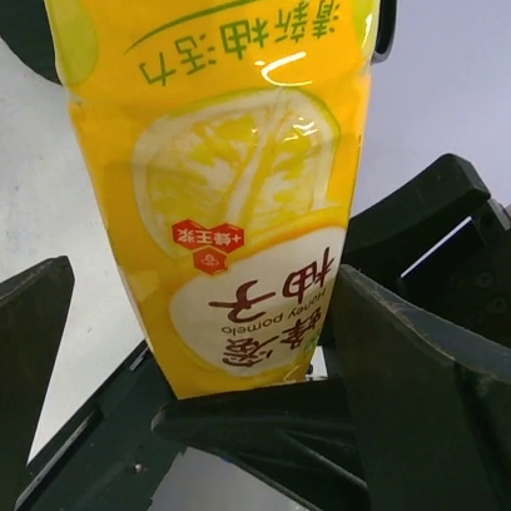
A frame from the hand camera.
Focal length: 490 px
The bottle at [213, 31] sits 8.7 centimetres from the gripper's fingertips.
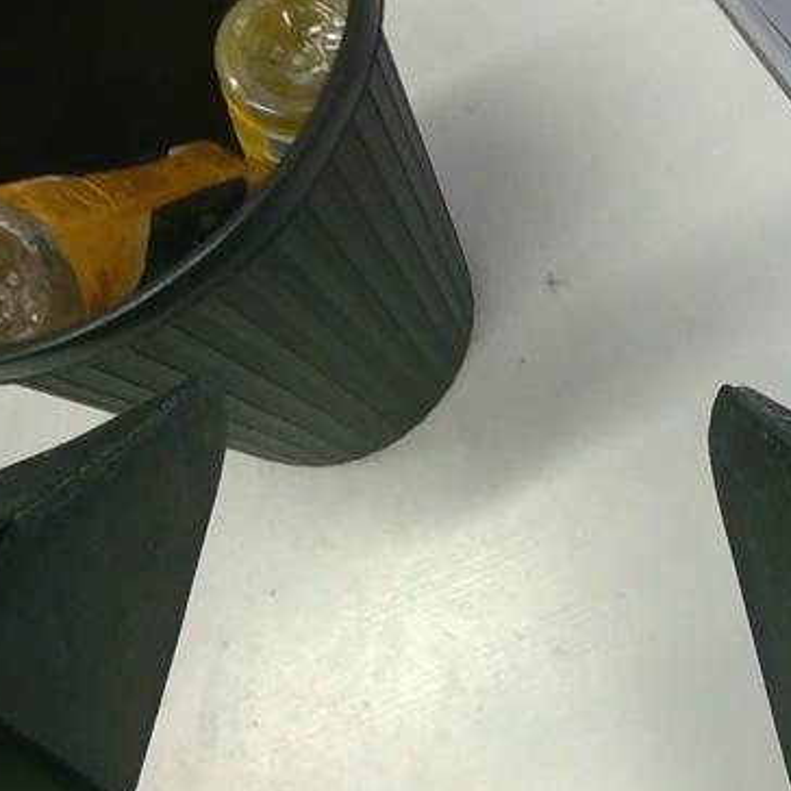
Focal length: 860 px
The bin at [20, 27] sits 34.3 centimetres from the gripper's fingertips.
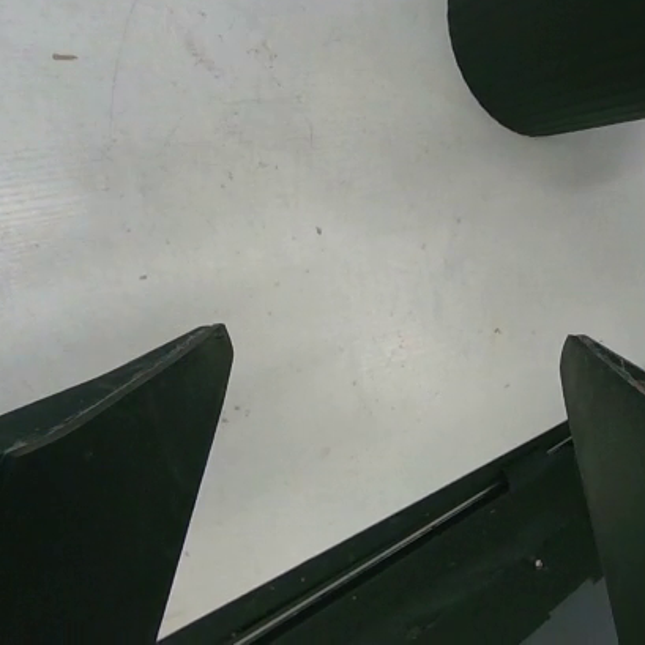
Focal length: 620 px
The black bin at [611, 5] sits 33.3 centimetres from the gripper's fingertips.
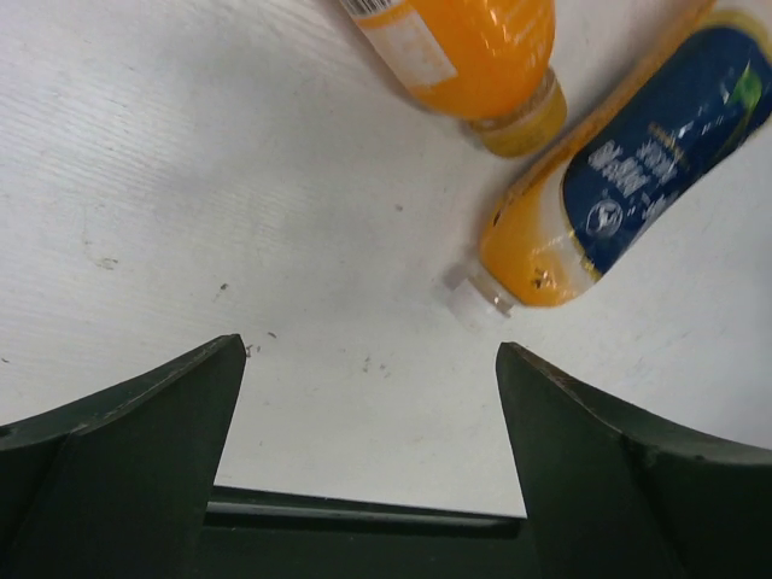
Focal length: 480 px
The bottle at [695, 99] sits 17.2 centimetres from the gripper's fingertips.
